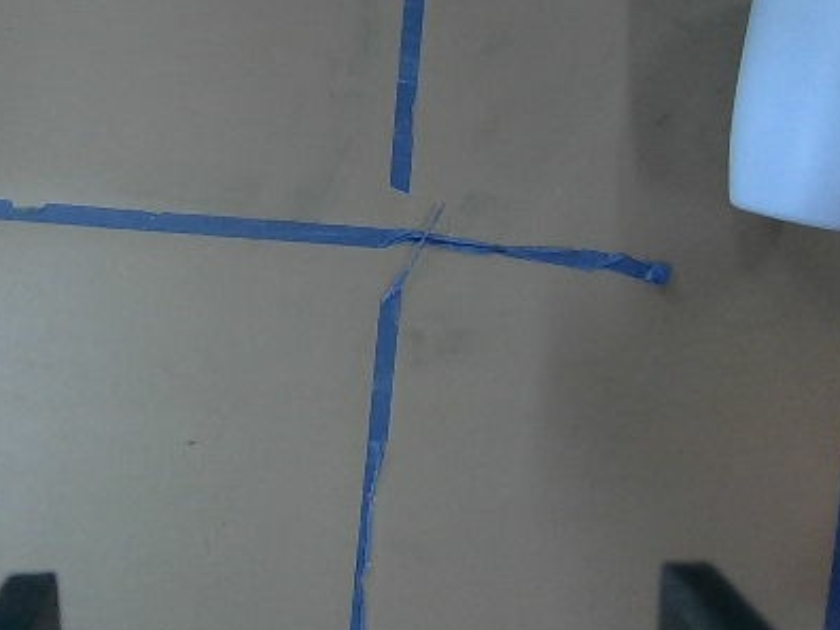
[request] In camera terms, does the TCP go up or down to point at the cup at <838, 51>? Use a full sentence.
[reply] For the fingers to point right at the cup at <838, 51>, the wrist-cam view says move up.
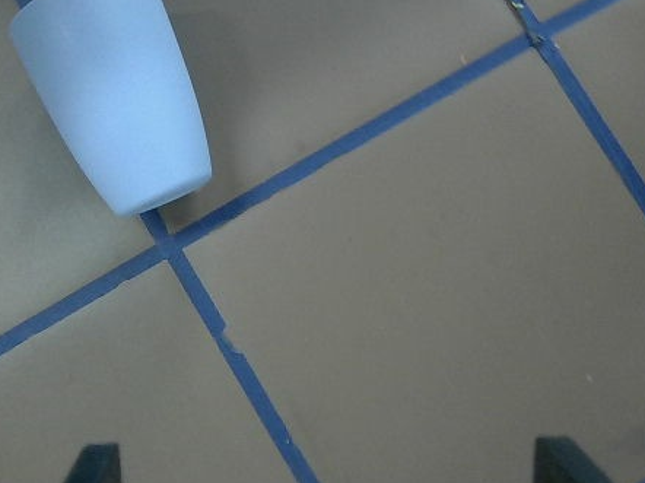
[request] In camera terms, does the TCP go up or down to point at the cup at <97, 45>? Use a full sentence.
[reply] For the fingers to point right at the cup at <97, 45>, the wrist-cam view says move up.
